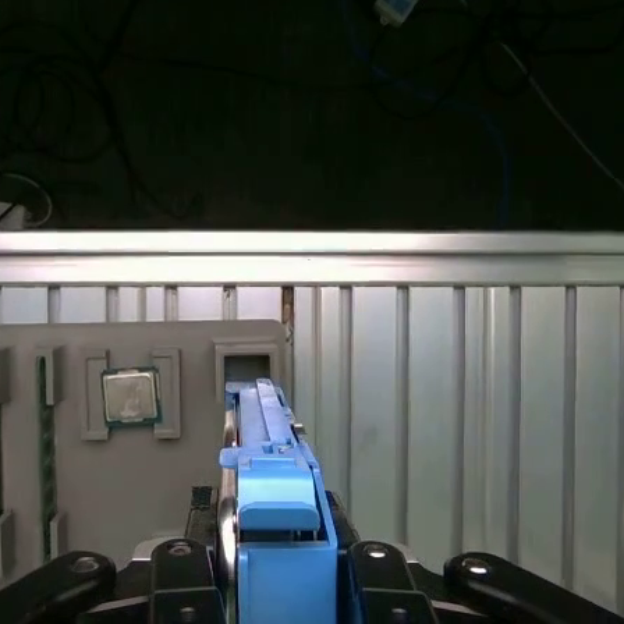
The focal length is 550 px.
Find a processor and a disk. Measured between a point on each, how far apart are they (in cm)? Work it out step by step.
Processor: pixel (131, 396), depth ≈ 35.7 cm
Disk: pixel (270, 514), depth ≈ 11.8 cm
Offset in the image plane ≈ 7.7 cm
Depth offset = 35.7 − 11.8 = 23.9 cm
Total distance = √(offset in the image plane² + depth offset²) = √(7.7² + 23.9²) = 25.1 cm
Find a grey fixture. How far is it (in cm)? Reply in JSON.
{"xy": [126, 472], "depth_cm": 36.9}
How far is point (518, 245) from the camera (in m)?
0.381
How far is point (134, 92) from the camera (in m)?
1.206
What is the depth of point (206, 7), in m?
1.202
